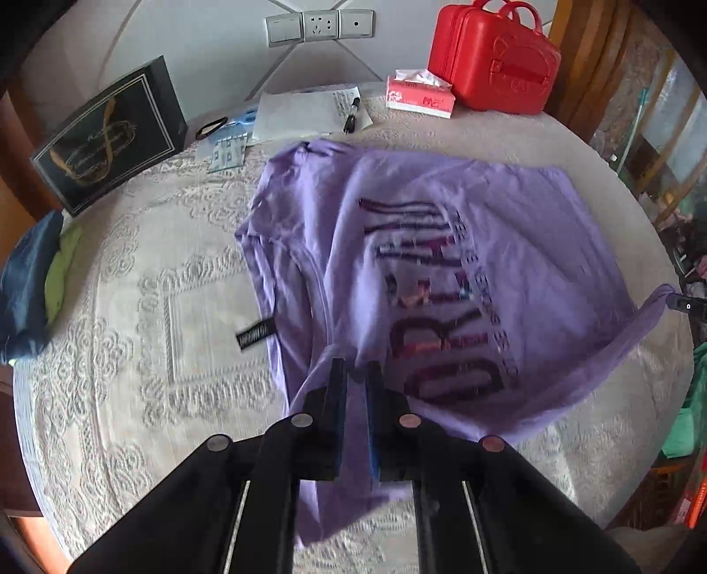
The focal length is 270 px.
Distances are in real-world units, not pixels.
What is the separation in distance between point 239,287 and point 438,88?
0.450 metres

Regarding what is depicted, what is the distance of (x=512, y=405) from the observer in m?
0.194

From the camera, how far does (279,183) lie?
280 mm

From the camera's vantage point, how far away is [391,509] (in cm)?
16.5

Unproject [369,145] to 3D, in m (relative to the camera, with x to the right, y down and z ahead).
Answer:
(0.024, -0.215, 0.337)

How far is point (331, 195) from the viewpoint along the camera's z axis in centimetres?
27.0

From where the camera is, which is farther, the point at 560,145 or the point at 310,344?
the point at 560,145

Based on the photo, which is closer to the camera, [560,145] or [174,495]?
[174,495]

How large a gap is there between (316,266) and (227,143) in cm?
28.0

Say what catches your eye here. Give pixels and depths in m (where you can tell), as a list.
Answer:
- red case (494, 58)
- purple T-shirt (442, 247): 0.256 m
- tissue box (420, 95): 0.351 m
- black gift bag (110, 137)
- lace-covered round table (132, 335)
- marker (351, 118): 0.358 m

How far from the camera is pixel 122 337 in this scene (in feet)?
0.700

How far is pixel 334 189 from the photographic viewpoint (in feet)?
0.896

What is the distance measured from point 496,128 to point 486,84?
9.3cm

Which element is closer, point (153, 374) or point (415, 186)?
point (153, 374)

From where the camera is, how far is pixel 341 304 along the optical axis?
219 mm

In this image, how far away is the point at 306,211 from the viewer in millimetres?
267

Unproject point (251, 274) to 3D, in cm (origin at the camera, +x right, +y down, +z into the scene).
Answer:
(-9.7, -2.3, 24.6)

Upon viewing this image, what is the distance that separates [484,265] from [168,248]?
34.8 cm
